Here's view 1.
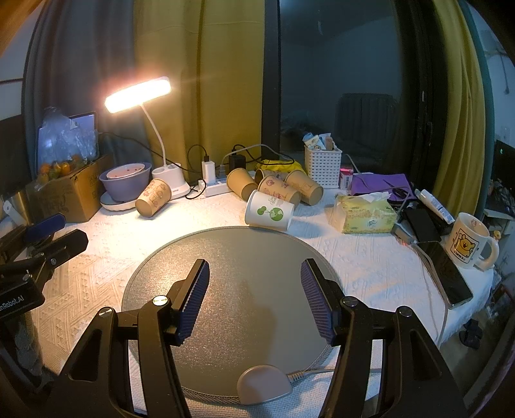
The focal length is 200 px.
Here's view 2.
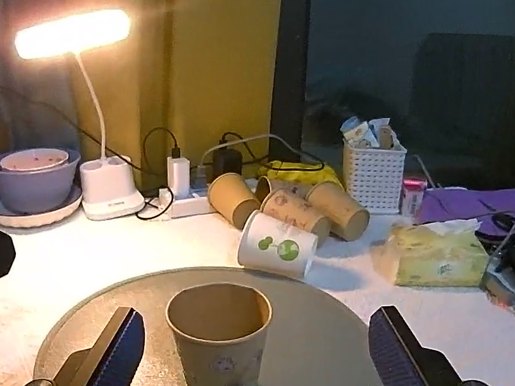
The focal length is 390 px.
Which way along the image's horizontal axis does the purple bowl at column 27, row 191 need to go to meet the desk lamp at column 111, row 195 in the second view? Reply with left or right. right
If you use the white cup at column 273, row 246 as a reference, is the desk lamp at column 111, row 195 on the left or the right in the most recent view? left
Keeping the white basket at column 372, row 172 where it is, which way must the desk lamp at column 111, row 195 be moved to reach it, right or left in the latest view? right
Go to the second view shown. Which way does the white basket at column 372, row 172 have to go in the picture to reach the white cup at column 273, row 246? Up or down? down
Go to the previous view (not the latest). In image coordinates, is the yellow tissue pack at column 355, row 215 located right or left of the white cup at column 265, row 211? right
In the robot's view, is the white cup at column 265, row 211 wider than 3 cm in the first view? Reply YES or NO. YES
